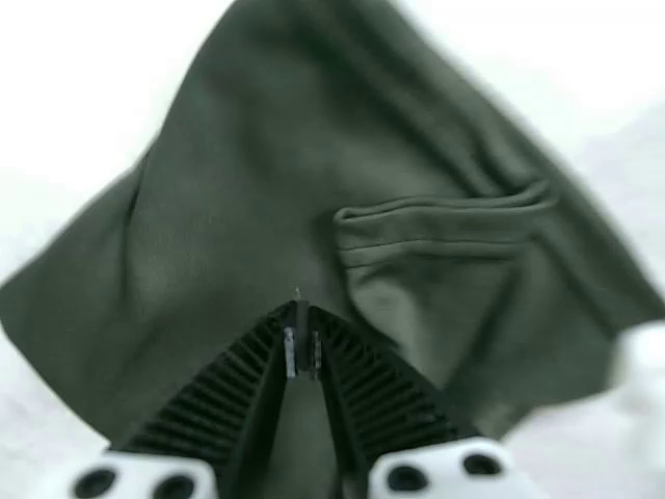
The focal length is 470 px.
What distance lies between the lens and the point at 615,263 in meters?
0.15

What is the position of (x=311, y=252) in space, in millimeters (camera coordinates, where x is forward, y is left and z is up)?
(164, 7, -1)

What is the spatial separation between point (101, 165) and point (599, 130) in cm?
16.8

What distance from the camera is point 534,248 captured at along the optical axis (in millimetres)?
154

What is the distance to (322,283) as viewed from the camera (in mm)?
165

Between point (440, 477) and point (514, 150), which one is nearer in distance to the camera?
point (440, 477)

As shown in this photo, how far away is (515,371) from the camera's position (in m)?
0.16

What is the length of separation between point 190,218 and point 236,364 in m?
0.07

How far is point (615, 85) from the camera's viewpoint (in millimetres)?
150

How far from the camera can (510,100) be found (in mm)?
152

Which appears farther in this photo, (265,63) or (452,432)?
(265,63)

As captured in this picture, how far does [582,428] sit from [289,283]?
120 mm

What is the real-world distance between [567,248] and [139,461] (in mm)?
138

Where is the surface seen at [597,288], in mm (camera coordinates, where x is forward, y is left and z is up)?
(156, -88, -13)

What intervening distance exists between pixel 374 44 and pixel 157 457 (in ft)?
0.42

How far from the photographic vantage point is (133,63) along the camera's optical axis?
15.8cm

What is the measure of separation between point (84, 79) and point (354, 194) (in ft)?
0.33

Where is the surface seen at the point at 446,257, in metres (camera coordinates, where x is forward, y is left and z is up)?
(0.157, -0.038, -0.002)

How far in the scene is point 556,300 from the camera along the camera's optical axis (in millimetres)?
157

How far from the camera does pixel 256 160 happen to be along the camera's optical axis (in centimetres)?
16.0

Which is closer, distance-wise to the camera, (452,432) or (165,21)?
(452,432)
